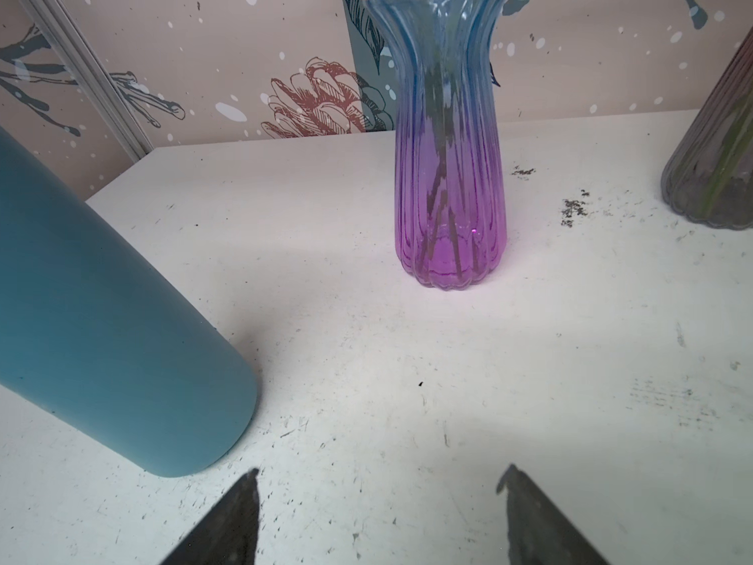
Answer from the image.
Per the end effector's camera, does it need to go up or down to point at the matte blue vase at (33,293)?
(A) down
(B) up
B
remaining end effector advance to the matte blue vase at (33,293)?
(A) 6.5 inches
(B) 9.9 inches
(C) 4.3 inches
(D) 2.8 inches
D
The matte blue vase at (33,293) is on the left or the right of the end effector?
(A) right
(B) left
B
